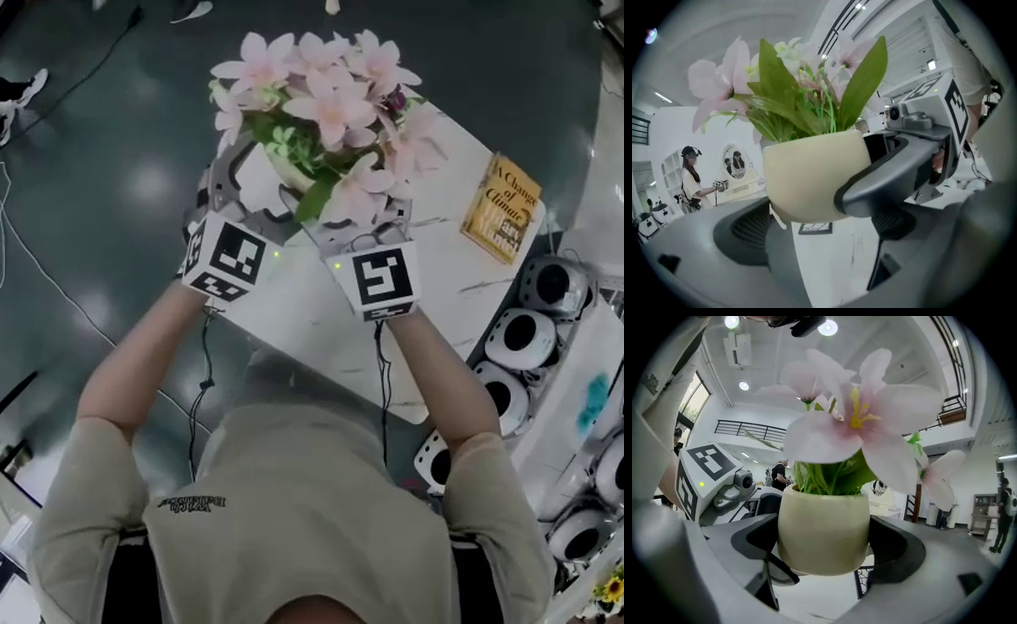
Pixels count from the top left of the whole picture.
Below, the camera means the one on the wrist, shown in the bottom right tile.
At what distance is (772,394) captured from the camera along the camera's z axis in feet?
11.113

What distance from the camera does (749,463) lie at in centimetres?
589.0

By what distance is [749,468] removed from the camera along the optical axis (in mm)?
5911

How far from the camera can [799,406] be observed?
4142 millimetres

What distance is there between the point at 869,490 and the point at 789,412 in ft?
16.112

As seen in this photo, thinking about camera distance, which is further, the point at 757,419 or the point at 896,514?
the point at 757,419

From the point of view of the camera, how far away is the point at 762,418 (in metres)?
3.533

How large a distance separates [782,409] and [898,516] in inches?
226.59

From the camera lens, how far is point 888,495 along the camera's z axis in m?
1.330

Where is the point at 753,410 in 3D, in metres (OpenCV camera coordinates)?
(-3.441, -2.885, 3.284)

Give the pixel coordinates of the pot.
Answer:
(824,526)

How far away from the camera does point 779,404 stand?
370.1 cm

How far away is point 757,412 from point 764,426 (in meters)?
0.915

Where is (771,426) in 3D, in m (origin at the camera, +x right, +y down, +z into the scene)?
(-2.498, -2.068, 3.720)

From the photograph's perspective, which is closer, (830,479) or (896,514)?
(830,479)

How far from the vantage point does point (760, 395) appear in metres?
3.203

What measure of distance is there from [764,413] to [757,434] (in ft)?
3.814
